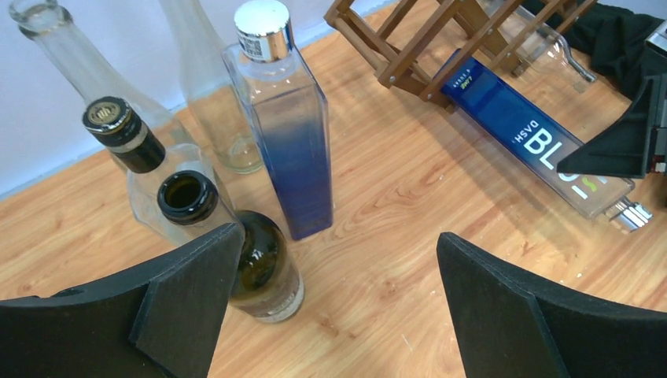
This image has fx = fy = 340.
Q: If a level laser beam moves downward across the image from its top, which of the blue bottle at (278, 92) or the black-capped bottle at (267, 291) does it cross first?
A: The blue bottle.
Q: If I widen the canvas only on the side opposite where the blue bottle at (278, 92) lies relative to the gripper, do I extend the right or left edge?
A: Right.
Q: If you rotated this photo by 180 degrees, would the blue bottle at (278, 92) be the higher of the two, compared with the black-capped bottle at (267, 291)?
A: No.
